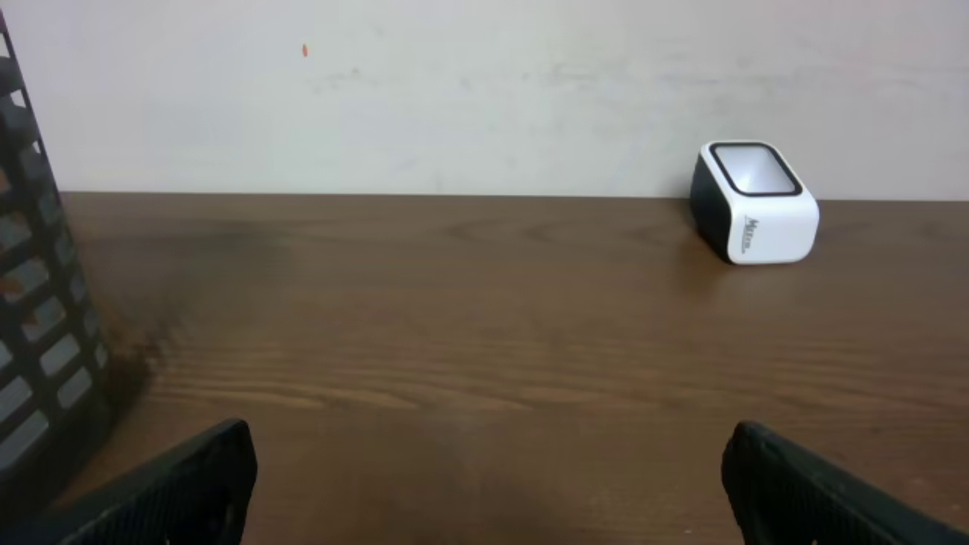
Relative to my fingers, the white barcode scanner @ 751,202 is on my right.
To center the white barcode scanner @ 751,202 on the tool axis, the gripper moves 9.6 in right and 2.6 in down.
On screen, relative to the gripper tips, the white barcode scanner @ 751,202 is higher.
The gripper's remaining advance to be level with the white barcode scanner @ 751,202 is 14.3 in.
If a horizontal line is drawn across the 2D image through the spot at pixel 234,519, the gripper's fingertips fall above it.
